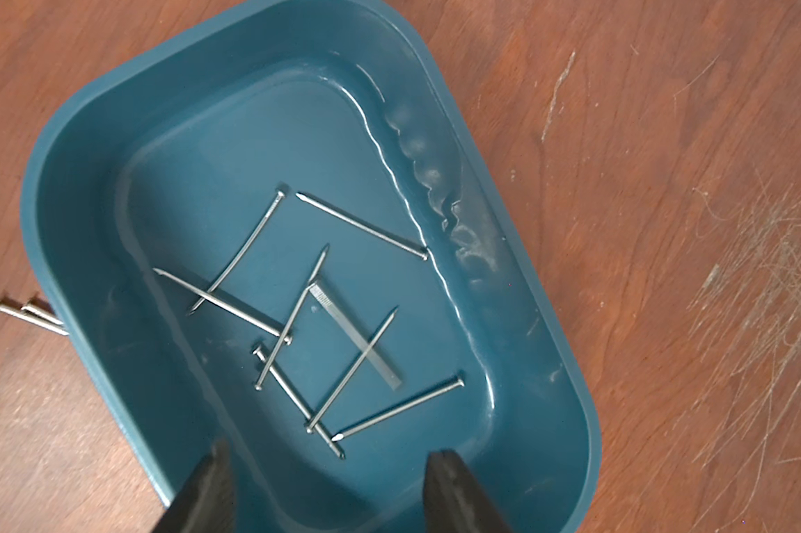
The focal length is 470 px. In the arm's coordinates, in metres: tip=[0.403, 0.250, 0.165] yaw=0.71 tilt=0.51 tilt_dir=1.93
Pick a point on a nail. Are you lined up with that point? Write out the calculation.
Nail: pixel (446, 387)
Going straight down, the gripper lands at: (283, 325)
Gap right in the picture ≈ 0.089 m
Gap up in the picture ≈ -0.034 m
Picture right, in the arm's axes = (cos(yaw), sin(yaw)) = (cos(0.71), sin(0.71)) = (0.758, 0.652)
Picture up, in the arm's axes = (-sin(yaw), cos(yaw)) = (-0.652, 0.758)
Move = gap right · picture right + gap up · picture up = 0.089 · (0.758, 0.652) + (-0.034) · (-0.652, 0.758) = (0.090, 0.032) m
New position = tip + move = (0.403, 0.250) + (0.090, 0.032) = (0.493, 0.282) m
Distance to move = √(0.090² + 0.032²) = 0.096 m
Lined up (within 0.02 m)? 0.096 ≥ 0.02, so no
